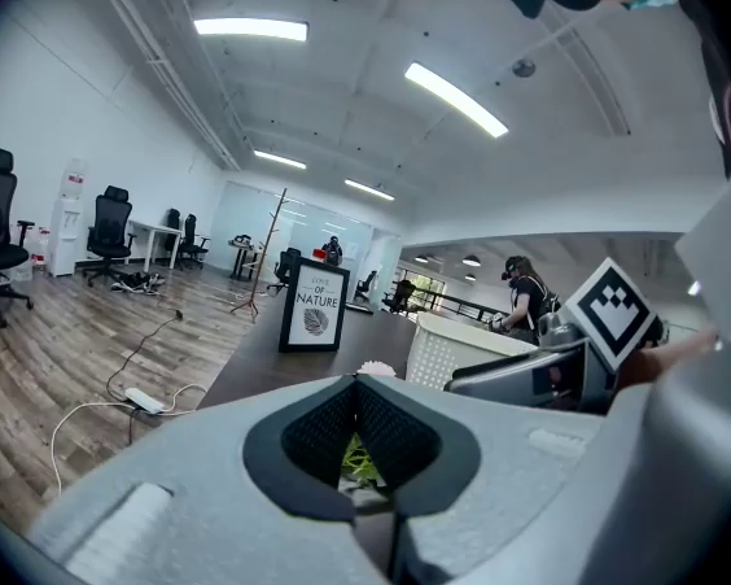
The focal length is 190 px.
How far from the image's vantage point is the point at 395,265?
5349 millimetres

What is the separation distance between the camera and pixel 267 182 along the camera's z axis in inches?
172.60

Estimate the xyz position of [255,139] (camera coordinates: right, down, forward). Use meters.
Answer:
(-2.749, -3.840, 3.719)

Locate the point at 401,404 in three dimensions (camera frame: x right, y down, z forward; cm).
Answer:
(1.5, 4.7, 7.7)

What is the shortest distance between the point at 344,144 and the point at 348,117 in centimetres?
88.4

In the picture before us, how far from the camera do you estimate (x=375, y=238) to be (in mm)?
5350

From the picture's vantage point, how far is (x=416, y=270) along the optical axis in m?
5.504

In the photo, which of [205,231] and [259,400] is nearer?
[259,400]

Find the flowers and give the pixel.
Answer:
(373, 371)

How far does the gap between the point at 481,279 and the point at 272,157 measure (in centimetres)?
573.5

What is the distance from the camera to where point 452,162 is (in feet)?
10.848

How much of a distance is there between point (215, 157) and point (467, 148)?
554.9 cm

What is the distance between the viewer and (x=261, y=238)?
14.618 feet

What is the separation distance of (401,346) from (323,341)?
0.304 metres

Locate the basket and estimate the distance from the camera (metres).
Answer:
(445, 346), 0.313 metres

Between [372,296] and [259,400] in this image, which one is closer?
[259,400]

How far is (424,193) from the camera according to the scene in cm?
475.8

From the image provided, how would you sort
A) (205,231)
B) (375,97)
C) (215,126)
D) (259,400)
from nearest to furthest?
(259,400), (375,97), (215,126), (205,231)

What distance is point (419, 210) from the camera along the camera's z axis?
5.055 meters
